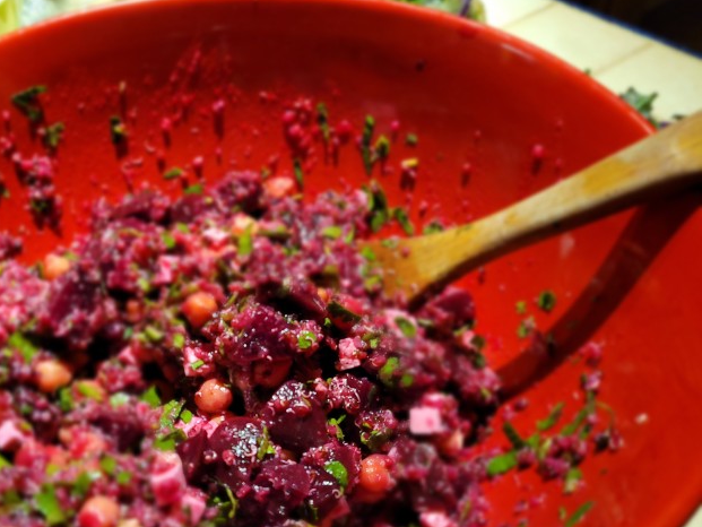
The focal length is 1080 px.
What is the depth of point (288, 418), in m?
0.286
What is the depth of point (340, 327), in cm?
28.6
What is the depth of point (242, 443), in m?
0.293
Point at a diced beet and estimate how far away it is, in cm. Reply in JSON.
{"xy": [295, 418], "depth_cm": 28.6}
